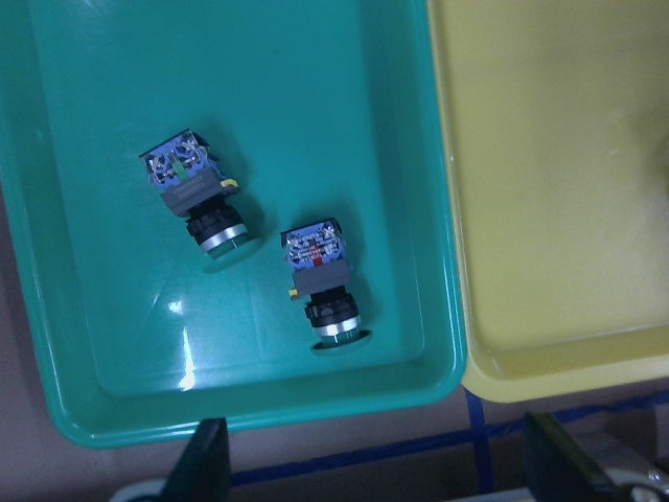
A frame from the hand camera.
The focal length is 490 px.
Prompt: What's the camera depth reading for the surface at (2,265), in cm? Tell me briefly.
Response: 30.3cm from the camera.

Prompt: Report the depth value at the surface at (482,351). Report lengths in cm. Tell me briefly.
Response: 31.6cm, roughly.

Prompt: What's the distance between the surface at (264,291) and the surface at (385,310), in cm? Answer in a sentence.
Response: That's roughly 7.8cm.

Prompt: Depth reading at the surface at (385,310), in cm? Answer in a sentence.
Response: The camera is 31.2cm from the surface at (385,310).

Prompt: The surface at (540,48) — depth, in cm? Tell me briefly.
Response: Close to 30.5cm.

